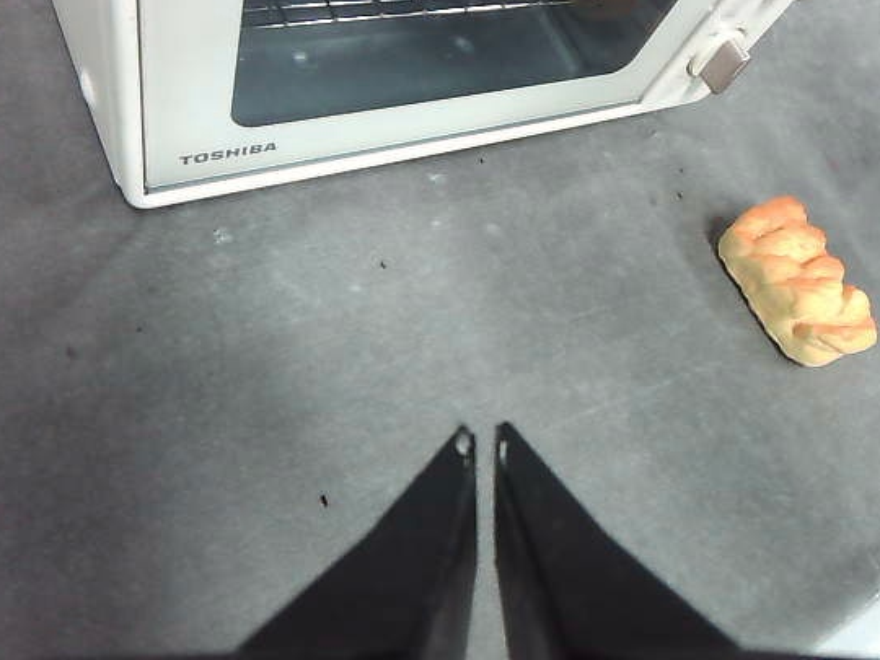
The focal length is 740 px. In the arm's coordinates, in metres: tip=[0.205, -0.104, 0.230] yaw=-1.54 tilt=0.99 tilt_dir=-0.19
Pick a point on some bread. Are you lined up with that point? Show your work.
Bread: at (817, 316)
Going straight down, the gripper lands at: (325, 620)
Gap right in the image ≈ 0.259 m
Gap up in the image ≈ 0.165 m
Image right, in the arm's axes = (cos(yaw), sin(yaw)) = (cos(-1.54), sin(-1.54)) = (0.031, -1.000)
Image up, in the arm's axes = (-sin(yaw), cos(yaw)) = (1.000, 0.031)
Move = gap right × image right + gap up × image up = 0.259 × (0.031, -1.000) + 0.165 × (1.000, 0.031) = (0.173, -0.254) m
New position = tip + move = (0.205, -0.104) + (0.173, -0.254) = (0.378, -0.358) m
Length of the move = √(0.173² + (-0.254)²) = 0.307 m
Lined up (within 0.02 m)? 0.307 ≥ 0.02, so no
